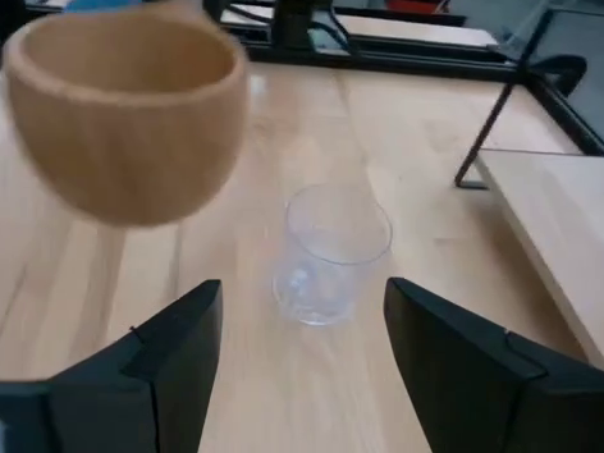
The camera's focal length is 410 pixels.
Q: Tell me, which is farther from the gripper's fingertips: the tan mug located at (x=128, y=77) or the cup located at (x=339, y=228)?
(A) the cup (B) the tan mug
A: A
Q: Which way along the image's horizontal axis does the wooden board located at (x=586, y=204) need to go to meet the cup located at (x=339, y=228)? Select left or right.
(A) right (B) left
A: B
Q: Which is it for the tan mug located at (x=128, y=77) to reach the wooden board located at (x=586, y=204): farther from the camera, or closer to it?
(A) closer (B) farther
A: B
Q: can you tell me if the wooden board located at (x=586, y=204) is down or up from the tan mug located at (x=128, y=77) in the picture?
(A) up (B) down
A: B
